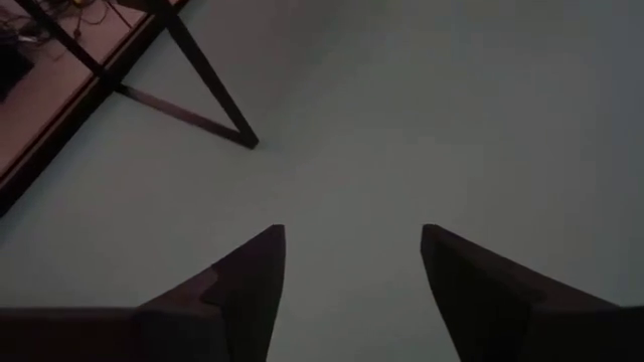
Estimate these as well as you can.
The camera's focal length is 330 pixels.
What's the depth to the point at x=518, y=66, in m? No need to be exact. 0.28
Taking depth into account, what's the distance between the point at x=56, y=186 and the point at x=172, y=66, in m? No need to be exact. 0.17
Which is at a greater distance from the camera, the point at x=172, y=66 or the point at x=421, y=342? point at x=172, y=66
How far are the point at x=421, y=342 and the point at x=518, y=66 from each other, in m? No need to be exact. 0.24
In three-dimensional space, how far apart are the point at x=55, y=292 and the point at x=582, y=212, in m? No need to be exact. 0.42
